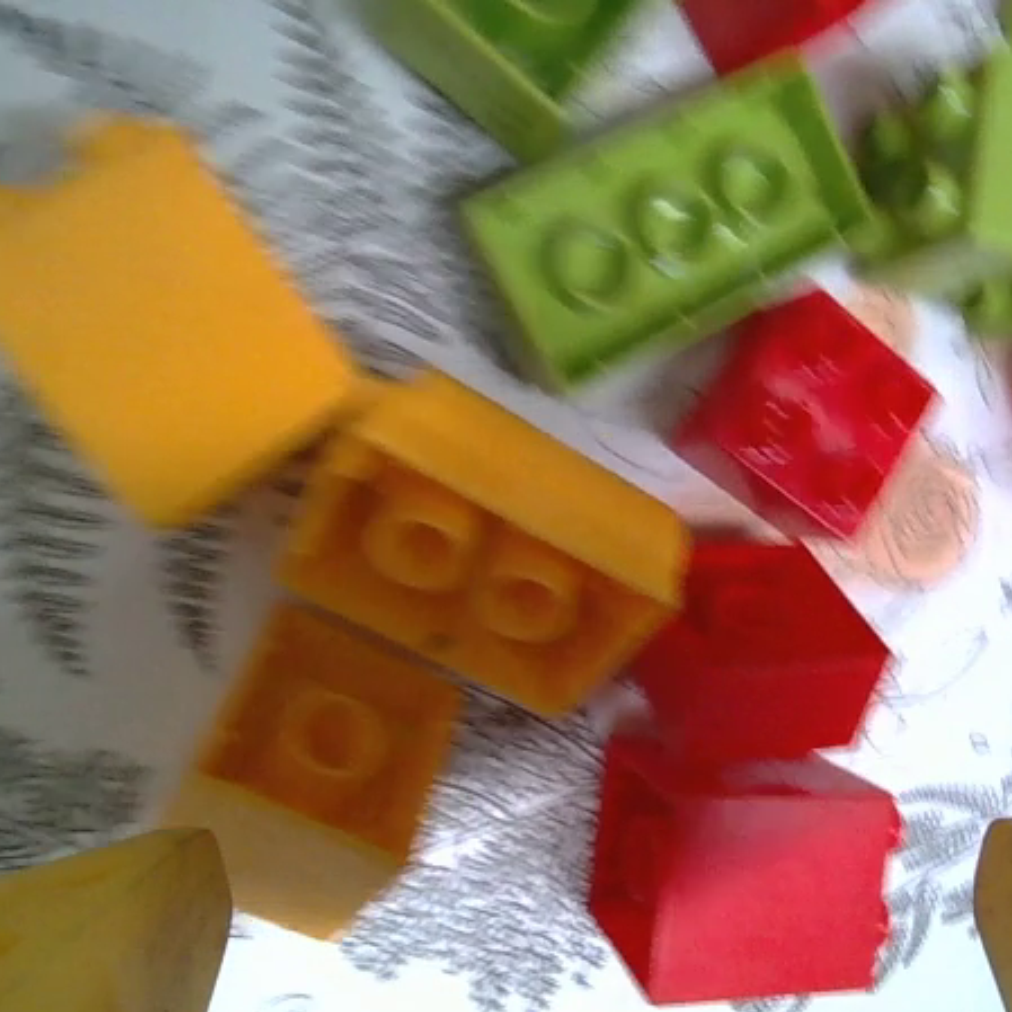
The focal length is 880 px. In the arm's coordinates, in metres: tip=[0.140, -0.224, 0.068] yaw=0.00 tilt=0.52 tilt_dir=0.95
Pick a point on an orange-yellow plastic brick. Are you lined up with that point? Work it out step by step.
Orange-yellow plastic brick: at (122, 287)
Where the gripper would land: (491, 736)
Offset right in the image: about -0.049 m
Offset up in the image: about 0.064 m
Image right, in the arm's axes = (cos(yaw), sin(yaw)) = (cos(0.00), sin(0.00)) = (1.000, 0.000)
Image up, in the arm's axes = (-sin(yaw), cos(yaw)) = (0.000, 1.000)
Move = offset right * image right + offset up * image up = -0.049 * (1.000, 0.000) + 0.064 * (0.000, 1.000) = (-0.049, 0.064) m
Goal = tip + move = (0.140, -0.224) + (-0.049, 0.064) = (0.091, -0.160) m
Length of the move = sqrt((-0.049)^2 + 0.064^2) = 0.081 m
Lined up (within 0.02 m)? 0.081 >= 0.02, so no
